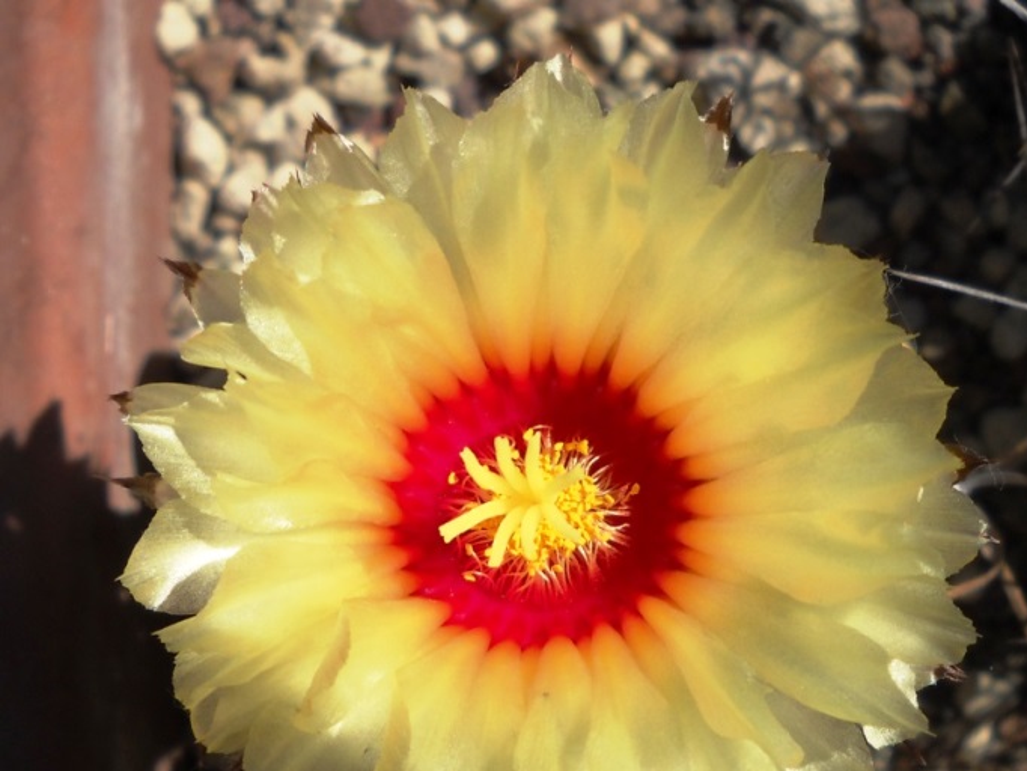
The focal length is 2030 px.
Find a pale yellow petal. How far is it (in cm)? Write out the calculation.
Position in the image: (801, 651)
Endpoints: (669, 579), (925, 723)
Size in pixels = √((925 - 669)² + (723 - 579)²) = 294 px
Physical size ≈ 2.4 cm
Distance = focal length × physical size / size in pixels = 2030 × 2.4 / 294 = 16.6 cm
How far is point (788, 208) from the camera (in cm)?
16.9
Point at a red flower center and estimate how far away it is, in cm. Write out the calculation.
Position in the image: (585, 487)
Endpoints: (404, 514), (681, 499)
Size in pixels = √((681 - 404)² + (514 - 499)²) = 277 px
Physical size ≈ 2.6 cm
Distance = focal length × physical size / size in pixels = 2030 × 2.6 / 277 = 19.1 cm
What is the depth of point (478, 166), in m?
0.165
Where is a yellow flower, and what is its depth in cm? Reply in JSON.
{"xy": [551, 505], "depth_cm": 18.1}
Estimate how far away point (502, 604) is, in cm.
18.9
